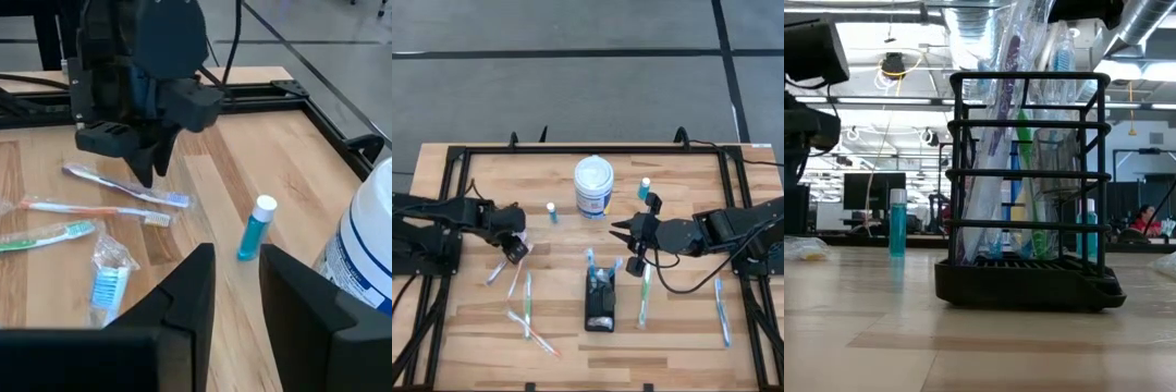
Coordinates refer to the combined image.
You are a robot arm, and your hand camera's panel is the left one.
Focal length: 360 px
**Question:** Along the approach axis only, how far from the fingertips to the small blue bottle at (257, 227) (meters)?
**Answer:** The along-axis distance from the fingertips to the small blue bottle at (257, 227) works out to 0.257 meters.

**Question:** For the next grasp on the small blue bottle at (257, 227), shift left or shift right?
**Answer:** Relative to the end effector, the small blue bottle at (257, 227) falls on the right.

